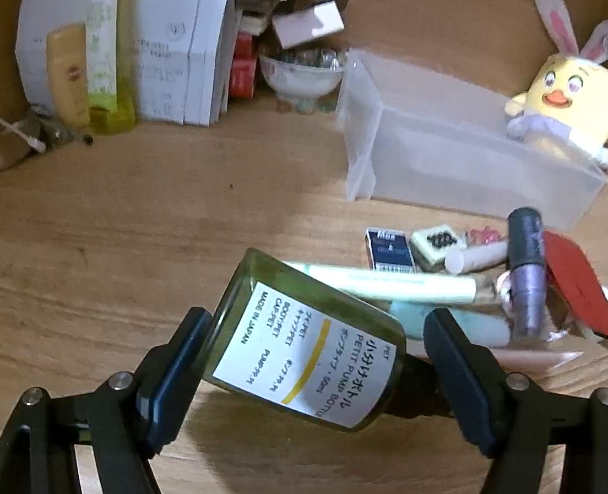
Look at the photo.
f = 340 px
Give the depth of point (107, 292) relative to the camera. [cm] 16.0 centimeters
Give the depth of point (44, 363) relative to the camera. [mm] 123 millimeters
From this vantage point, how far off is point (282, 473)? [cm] 11.5 centimeters
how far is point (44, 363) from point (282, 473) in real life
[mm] 123 millimeters
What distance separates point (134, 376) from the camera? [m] 0.073 meters
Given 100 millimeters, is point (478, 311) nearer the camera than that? no
